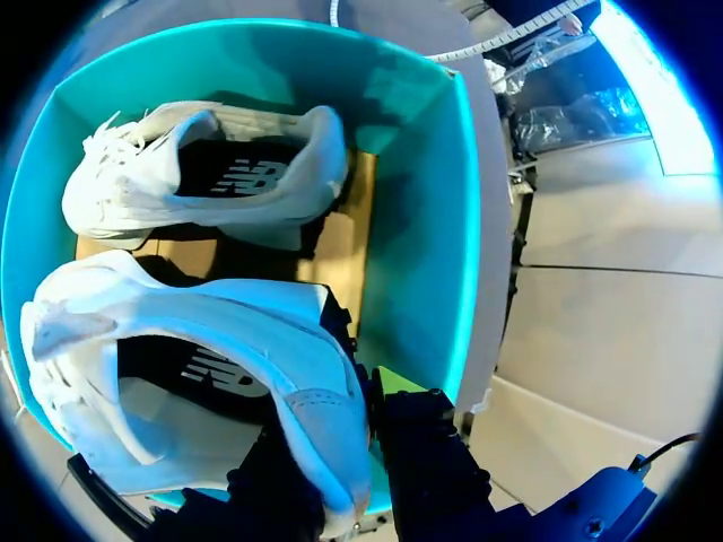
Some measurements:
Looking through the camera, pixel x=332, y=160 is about 0.110 m away.
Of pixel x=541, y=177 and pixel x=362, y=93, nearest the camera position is pixel x=362, y=93.
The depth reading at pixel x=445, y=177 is 0.126 m.
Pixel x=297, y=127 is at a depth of 0.121 m.
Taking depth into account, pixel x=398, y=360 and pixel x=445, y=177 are 0.124 m apart.
